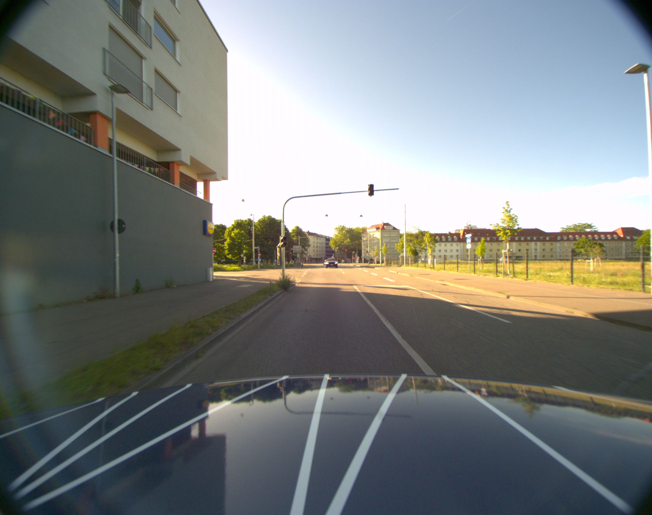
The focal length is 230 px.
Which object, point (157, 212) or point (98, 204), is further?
point (157, 212)

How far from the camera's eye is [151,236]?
11.0 m

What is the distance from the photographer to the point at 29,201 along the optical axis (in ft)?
21.7

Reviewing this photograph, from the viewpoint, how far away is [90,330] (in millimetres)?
5292

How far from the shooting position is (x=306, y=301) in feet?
29.7

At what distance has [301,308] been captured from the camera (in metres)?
7.91

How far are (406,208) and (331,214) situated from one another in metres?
12.3

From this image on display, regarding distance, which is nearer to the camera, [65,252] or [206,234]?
[65,252]

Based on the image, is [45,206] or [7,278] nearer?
[7,278]

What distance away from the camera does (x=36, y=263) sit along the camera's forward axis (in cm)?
673

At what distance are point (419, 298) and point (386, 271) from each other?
1965 centimetres

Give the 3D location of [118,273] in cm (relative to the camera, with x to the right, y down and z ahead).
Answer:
(-850, 54, 933)

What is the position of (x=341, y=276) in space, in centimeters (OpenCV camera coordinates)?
(135, 147, 2092)

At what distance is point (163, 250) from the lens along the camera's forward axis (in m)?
11.8

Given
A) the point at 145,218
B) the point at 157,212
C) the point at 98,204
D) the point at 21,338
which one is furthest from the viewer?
the point at 157,212

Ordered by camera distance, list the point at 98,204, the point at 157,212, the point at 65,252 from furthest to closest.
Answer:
the point at 157,212 > the point at 98,204 > the point at 65,252

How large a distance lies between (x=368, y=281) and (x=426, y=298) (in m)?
6.84

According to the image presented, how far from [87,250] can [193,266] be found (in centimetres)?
616

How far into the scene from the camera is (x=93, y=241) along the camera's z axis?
8.38 metres

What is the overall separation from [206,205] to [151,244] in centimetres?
574

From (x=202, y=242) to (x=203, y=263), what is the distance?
1388mm

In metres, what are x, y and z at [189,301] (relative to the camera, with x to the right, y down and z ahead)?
(-5.41, 1.61, 9.01)

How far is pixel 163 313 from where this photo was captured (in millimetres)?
6923
